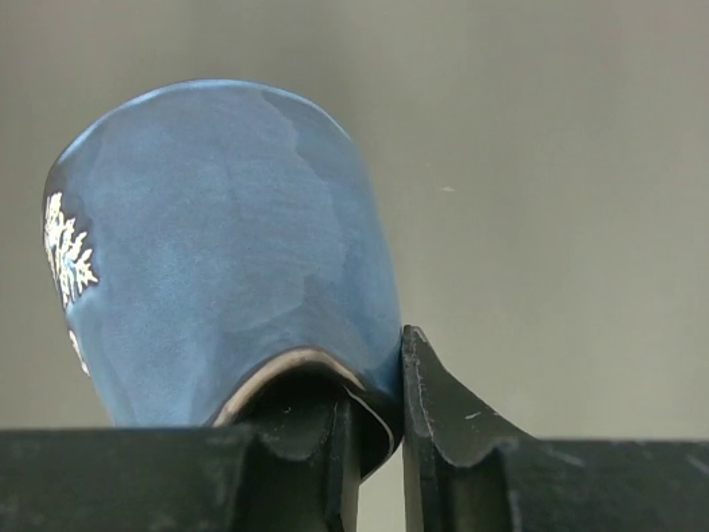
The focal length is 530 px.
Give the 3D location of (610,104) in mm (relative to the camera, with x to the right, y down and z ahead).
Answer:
(133, -84, 267)

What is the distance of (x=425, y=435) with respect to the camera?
7.5 cm

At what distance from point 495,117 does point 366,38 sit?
7.4 cm

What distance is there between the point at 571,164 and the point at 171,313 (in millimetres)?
228

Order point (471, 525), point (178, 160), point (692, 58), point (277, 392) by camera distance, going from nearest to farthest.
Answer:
1. point (471, 525)
2. point (277, 392)
3. point (178, 160)
4. point (692, 58)

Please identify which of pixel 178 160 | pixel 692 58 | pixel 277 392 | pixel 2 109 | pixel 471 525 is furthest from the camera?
pixel 692 58

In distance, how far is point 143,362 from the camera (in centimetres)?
10.6

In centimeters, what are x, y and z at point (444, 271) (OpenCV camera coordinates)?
(4.6, 0.3, 26.5)

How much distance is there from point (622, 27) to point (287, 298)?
0.833ft

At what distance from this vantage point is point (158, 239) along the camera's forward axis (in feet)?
0.367

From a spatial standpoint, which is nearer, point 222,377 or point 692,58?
point 222,377

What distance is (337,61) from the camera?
0.808 feet

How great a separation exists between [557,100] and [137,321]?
234mm

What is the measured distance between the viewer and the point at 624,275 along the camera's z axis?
0.918 feet

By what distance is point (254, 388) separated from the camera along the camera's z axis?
0.316 ft

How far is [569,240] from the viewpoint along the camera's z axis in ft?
0.896

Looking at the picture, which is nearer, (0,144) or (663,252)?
(0,144)

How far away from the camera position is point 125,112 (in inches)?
4.91

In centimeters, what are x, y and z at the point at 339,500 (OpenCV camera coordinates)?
(-0.2, 3.4, 7.6)

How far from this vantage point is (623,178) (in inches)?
10.76

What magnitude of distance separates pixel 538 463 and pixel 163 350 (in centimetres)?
8.9

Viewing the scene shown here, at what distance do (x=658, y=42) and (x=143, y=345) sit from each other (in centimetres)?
29.0

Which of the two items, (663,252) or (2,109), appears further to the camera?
(663,252)
